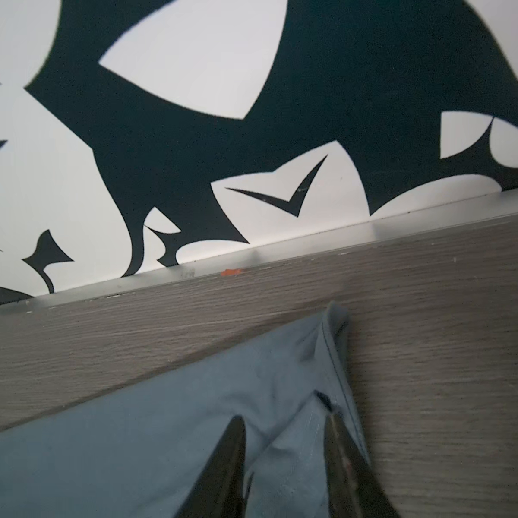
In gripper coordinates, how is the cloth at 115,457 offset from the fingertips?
14.3 centimeters left, 16.0 centimeters down and 8.8 centimeters forward to get there.
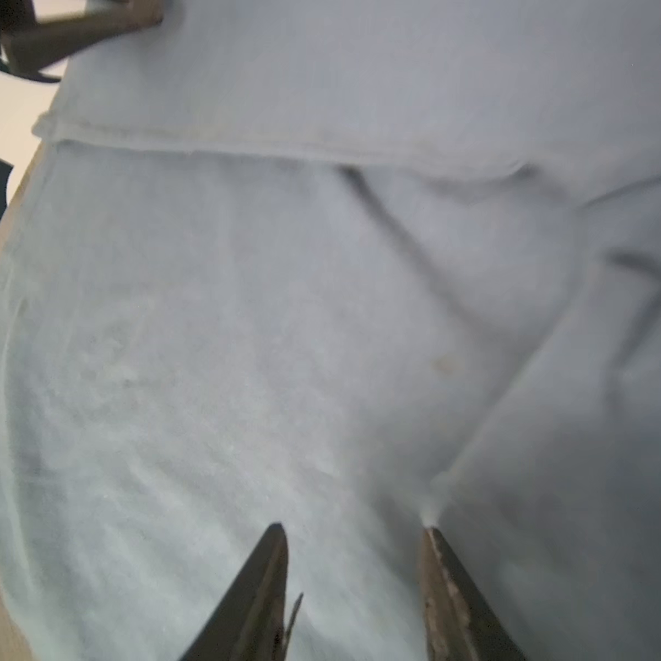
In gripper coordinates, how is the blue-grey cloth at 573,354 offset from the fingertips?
6.0 centimeters right, 3.8 centimeters up and 2.4 centimeters forward to get there.
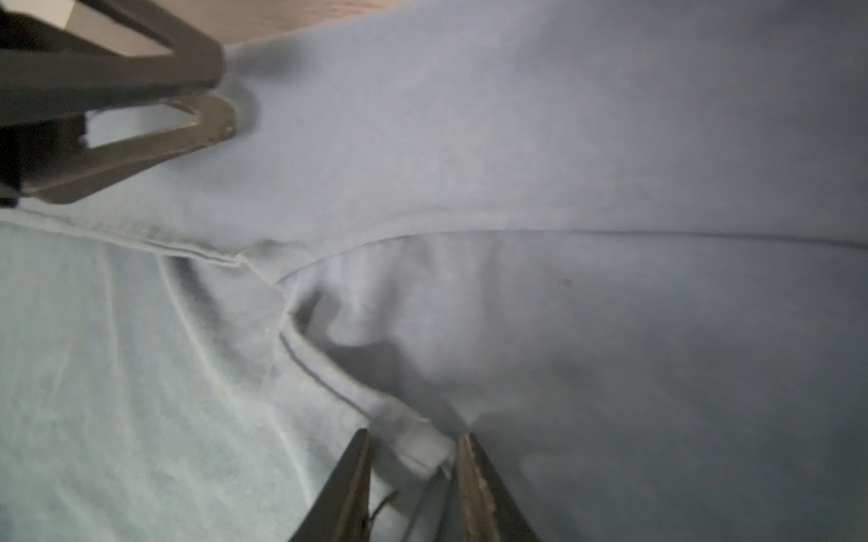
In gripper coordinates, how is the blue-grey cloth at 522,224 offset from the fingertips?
3.7 centimeters right, 5.6 centimeters up and 3.5 centimeters forward to get there.
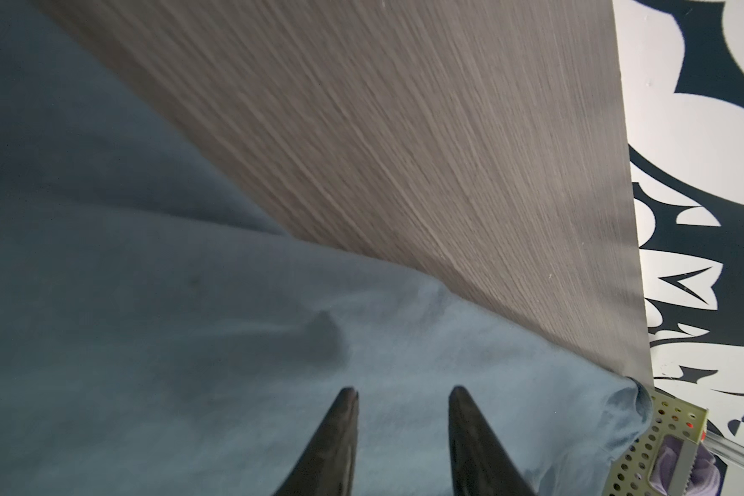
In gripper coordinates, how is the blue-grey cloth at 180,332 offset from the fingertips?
6.2 centimeters left, 3.0 centimeters up and 0.2 centimeters forward to get there.
